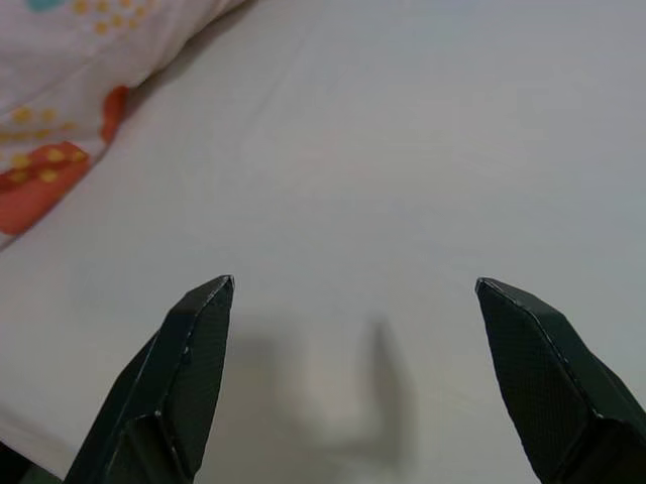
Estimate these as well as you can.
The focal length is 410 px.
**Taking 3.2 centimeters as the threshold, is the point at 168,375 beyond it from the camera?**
Yes.

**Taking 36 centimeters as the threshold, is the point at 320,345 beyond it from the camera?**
No.

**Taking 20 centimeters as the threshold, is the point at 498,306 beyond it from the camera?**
No.

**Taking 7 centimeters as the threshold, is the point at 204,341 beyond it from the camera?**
Yes.

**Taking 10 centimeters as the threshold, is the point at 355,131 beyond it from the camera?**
Yes.

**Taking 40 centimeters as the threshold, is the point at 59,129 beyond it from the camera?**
No.

